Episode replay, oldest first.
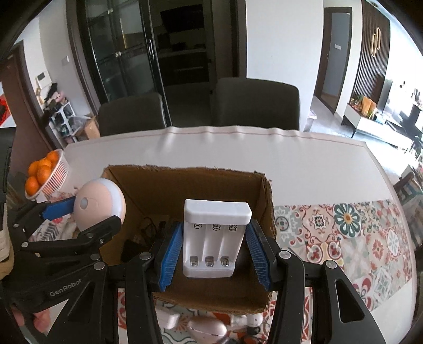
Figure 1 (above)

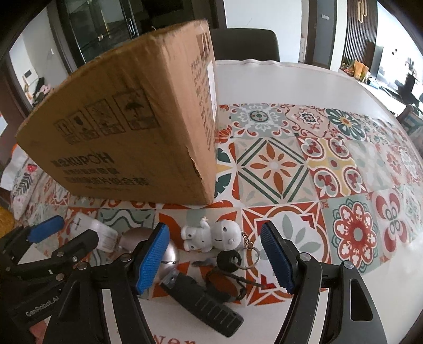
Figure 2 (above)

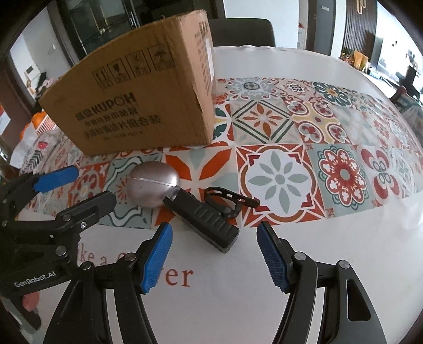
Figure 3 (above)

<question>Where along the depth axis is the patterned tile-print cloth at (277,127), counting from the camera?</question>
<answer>20.1 cm</answer>
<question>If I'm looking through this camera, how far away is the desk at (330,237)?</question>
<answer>12.6 cm</answer>
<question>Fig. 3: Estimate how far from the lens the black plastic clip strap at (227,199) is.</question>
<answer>16.1 cm</answer>
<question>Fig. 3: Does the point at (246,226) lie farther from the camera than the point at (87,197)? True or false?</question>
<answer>false</answer>
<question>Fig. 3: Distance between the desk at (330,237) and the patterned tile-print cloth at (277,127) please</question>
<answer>15.3 cm</answer>
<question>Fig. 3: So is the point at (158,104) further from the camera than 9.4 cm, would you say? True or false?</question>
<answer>true</answer>
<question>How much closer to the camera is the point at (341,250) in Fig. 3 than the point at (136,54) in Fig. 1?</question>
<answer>86.1 cm</answer>
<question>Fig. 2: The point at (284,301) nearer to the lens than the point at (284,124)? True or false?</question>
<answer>true</answer>
